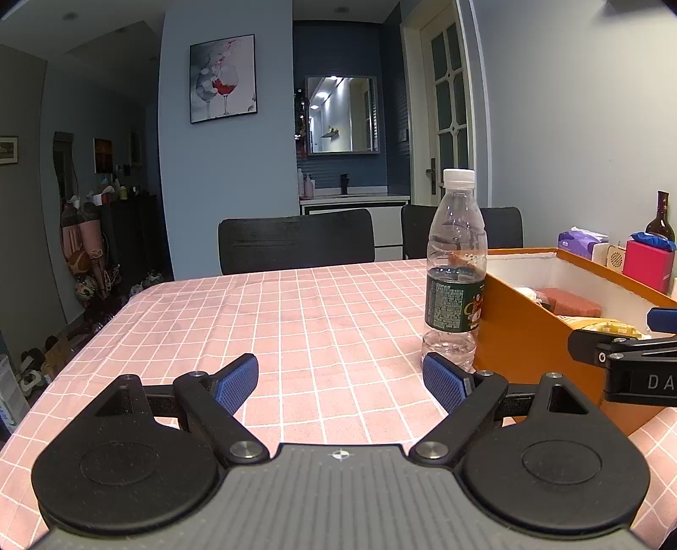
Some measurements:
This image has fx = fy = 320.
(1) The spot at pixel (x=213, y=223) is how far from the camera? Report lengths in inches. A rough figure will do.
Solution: 78 inches
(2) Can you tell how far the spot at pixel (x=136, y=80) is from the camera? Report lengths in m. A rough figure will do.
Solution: 2.65 meters
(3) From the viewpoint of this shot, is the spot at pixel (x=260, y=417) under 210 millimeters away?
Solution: no
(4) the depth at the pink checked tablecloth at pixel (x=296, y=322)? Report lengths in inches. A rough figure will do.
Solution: 20 inches
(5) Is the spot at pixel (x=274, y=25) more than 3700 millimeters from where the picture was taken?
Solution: no
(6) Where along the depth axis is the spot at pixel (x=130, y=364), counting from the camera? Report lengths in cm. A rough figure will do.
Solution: 38 centimeters
